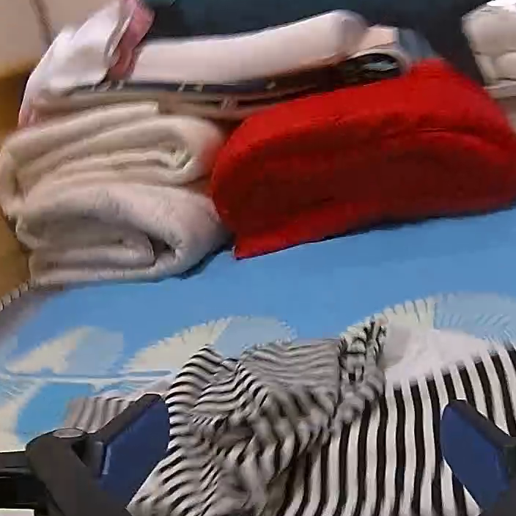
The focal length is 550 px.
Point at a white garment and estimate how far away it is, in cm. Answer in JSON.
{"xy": [121, 142], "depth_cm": 107.5}
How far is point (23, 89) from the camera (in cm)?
132.9
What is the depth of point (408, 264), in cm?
79.1
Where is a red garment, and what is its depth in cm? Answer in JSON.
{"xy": [418, 145], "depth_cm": 87.4}
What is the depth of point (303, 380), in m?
0.537
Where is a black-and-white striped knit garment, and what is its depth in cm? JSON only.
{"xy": [366, 473], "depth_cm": 40.7}
